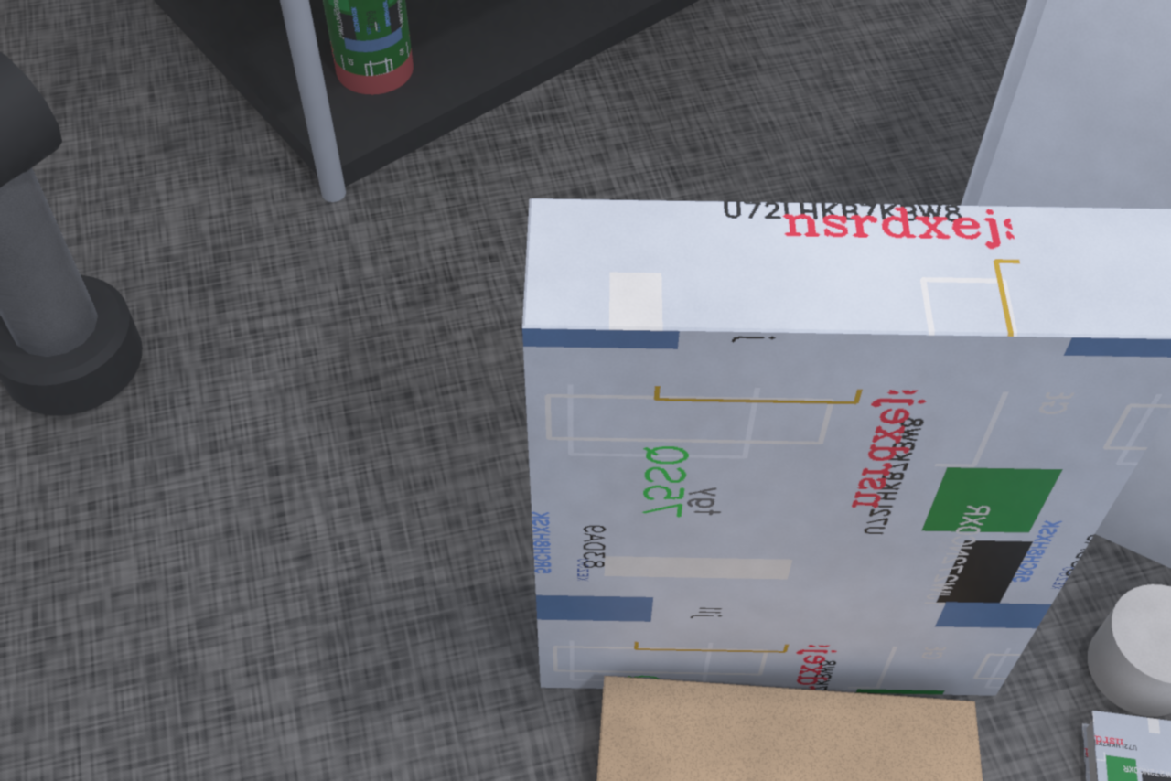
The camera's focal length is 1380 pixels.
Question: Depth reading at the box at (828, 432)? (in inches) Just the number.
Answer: 18.4

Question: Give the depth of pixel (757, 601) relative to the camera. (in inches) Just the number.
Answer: 22.4

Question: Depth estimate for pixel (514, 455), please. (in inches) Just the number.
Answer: 28.2

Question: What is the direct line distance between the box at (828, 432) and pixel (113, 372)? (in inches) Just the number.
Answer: 16.4

